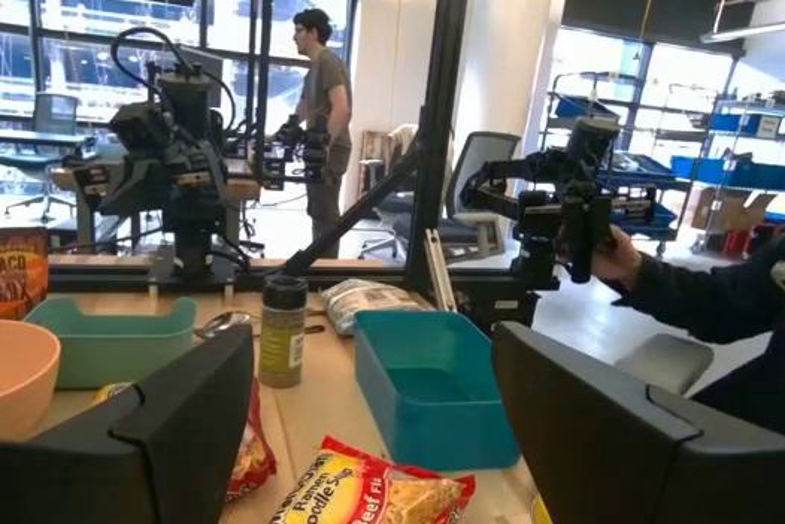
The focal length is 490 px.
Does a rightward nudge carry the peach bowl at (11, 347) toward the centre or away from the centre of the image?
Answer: Toward the centre
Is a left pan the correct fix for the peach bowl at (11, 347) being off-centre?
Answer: Yes
